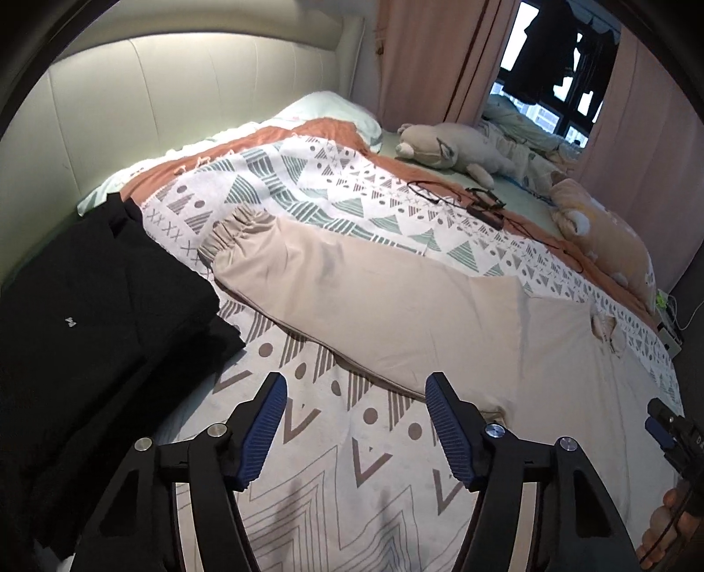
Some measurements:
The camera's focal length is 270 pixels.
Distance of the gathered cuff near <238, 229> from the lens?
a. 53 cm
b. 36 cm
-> b. 36 cm
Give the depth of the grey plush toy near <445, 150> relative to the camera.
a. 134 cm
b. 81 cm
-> b. 81 cm
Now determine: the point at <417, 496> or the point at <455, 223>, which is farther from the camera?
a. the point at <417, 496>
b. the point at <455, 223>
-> b. the point at <455, 223>
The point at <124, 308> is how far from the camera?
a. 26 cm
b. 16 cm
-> b. 16 cm
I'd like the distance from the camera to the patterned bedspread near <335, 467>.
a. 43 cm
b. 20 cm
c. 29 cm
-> b. 20 cm
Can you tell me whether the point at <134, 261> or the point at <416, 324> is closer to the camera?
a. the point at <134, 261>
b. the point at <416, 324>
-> a. the point at <134, 261>
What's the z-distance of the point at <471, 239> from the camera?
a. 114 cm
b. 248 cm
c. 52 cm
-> c. 52 cm
